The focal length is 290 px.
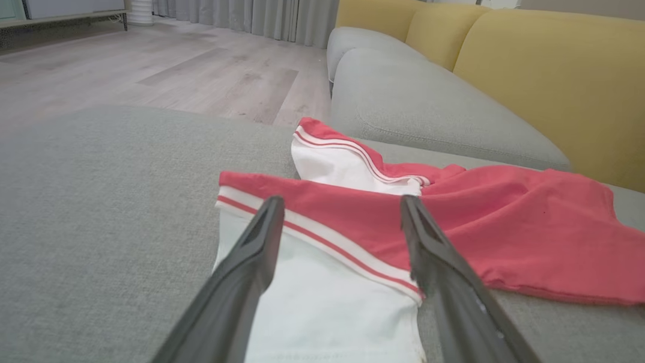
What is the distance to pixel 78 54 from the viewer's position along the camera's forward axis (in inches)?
67.52

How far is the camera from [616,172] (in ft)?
1.984

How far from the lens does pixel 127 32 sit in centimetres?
237.9

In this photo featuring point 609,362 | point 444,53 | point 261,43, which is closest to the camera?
point 609,362

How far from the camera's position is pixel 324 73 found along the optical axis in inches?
93.23

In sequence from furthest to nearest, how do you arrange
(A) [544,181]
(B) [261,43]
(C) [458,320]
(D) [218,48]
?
(B) [261,43], (D) [218,48], (A) [544,181], (C) [458,320]

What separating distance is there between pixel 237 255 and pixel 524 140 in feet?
2.511

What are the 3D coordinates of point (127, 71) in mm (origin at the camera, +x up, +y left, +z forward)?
(597, 1055, 1616)

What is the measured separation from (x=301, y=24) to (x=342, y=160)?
3.544 m

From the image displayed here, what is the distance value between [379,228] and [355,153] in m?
0.099

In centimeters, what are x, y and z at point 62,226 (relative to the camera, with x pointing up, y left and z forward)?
(-3.2, 18.5, 21.3)

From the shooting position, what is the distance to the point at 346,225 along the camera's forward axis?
21.7cm

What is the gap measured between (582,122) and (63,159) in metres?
1.005

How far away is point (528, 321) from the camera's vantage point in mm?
194

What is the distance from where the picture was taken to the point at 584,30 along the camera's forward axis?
745mm

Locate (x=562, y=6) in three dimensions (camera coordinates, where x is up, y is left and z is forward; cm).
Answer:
(78.9, -107.9, 120.8)

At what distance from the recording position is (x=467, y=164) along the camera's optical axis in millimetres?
416

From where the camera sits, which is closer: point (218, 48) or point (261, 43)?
point (218, 48)

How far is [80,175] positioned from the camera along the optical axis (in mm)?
264

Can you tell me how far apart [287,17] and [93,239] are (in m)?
3.644

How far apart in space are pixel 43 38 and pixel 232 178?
101.89 inches

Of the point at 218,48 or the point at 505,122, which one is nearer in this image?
the point at 505,122

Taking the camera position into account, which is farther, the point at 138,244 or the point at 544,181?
the point at 544,181
